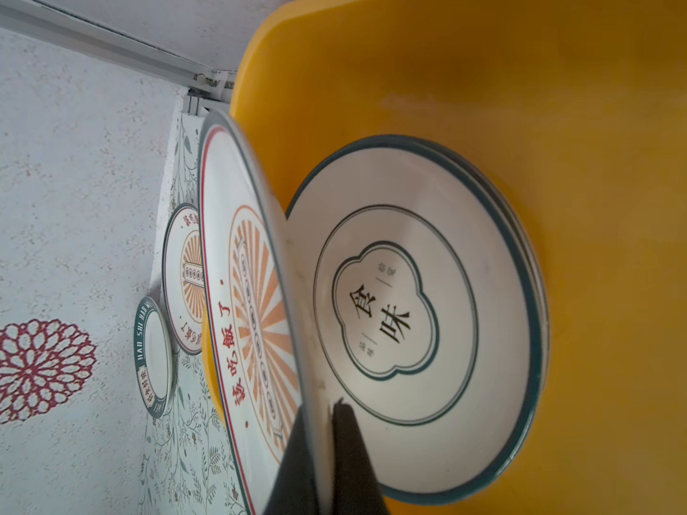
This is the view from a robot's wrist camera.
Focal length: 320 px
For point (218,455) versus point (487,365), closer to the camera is point (487,365).
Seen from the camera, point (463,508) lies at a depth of 18.1 cm.
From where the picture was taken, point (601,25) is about 10.5 cm away.
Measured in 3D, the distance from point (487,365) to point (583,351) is 3.9 cm.
